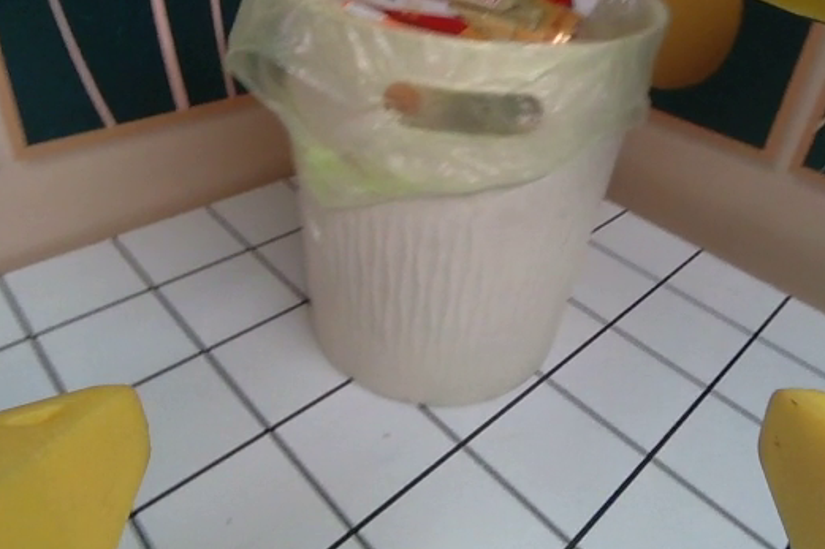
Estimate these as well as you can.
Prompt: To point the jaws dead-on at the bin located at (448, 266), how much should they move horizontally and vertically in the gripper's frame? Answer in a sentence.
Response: In the gripper's own frame, pointing the fingers straight at the bin located at (448, 266) calls for a shift of 0.1 cm left and 14.4 cm down.

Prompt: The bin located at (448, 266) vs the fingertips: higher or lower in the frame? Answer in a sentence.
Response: In the frame, the bin located at (448, 266) appears higher than the fingertips.

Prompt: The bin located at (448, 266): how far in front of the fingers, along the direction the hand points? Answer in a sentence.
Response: For the fingertips to be even with the bin located at (448, 266), the arm must advance 26.0 cm.

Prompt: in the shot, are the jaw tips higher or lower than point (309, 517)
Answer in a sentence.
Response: The jaw tips are higher in the shot.

